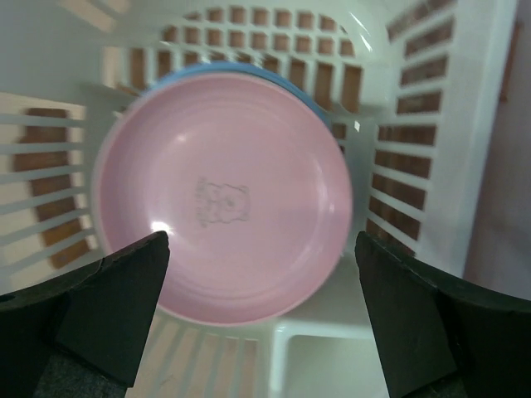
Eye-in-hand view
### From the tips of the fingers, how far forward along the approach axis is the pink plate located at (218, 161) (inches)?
4.5 inches.

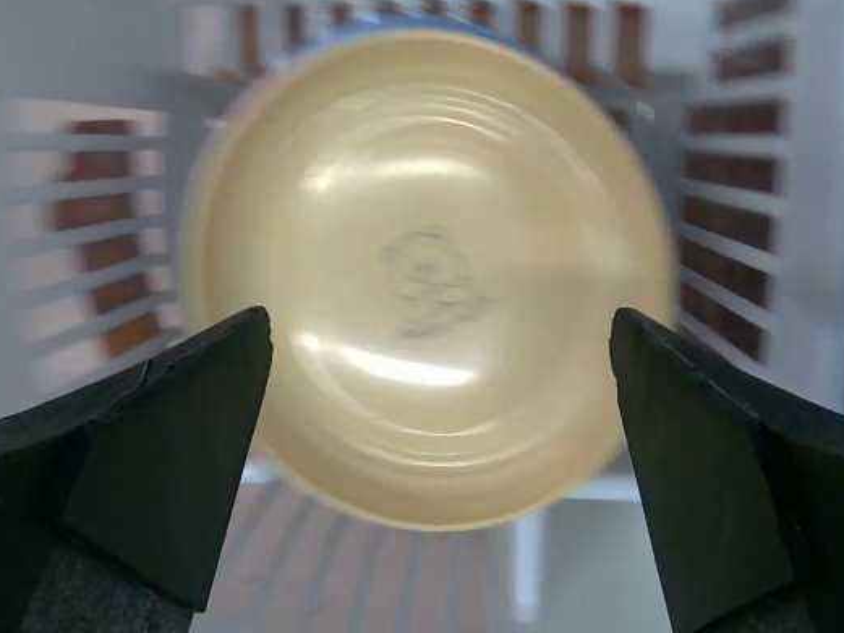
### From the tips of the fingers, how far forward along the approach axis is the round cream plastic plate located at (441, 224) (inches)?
4.2 inches.

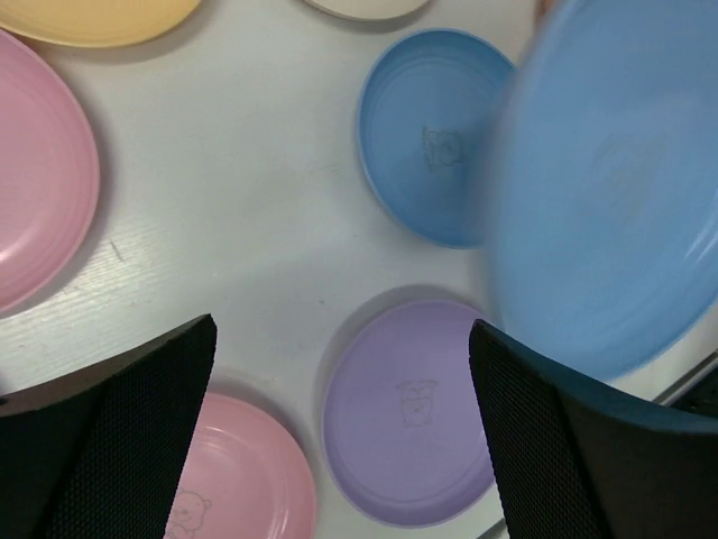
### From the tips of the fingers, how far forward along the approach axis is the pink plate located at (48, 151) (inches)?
6.7 inches.

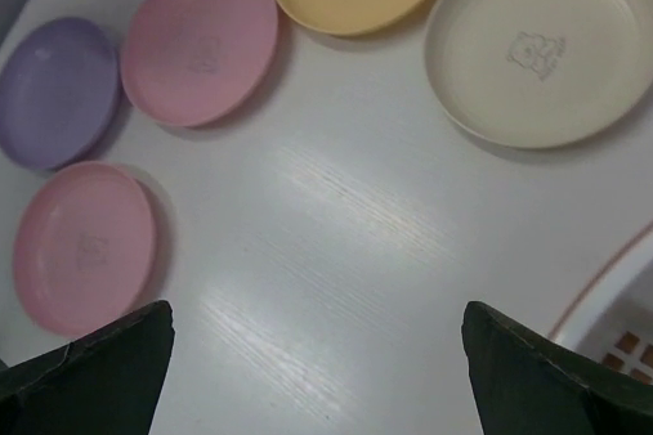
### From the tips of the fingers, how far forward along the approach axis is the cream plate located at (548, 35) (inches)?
14.0 inches.

